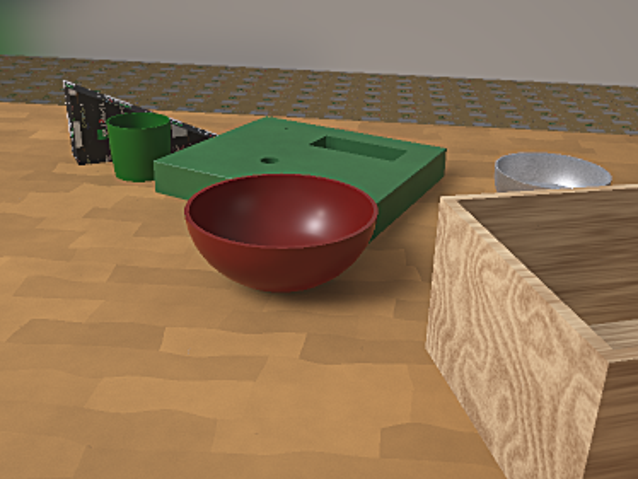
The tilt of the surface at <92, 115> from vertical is 0 degrees.
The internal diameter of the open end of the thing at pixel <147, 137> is 5.5 cm.
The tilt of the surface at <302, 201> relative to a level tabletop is 66 degrees.
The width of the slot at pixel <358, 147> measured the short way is 3.8 cm.
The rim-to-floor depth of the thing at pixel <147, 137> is 5.0 cm.
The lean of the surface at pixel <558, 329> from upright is 1 degree.
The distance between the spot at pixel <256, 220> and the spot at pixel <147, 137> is 17.2 cm.
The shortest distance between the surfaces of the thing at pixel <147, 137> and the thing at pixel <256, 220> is 15.3 cm.
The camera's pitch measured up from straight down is 64 degrees.
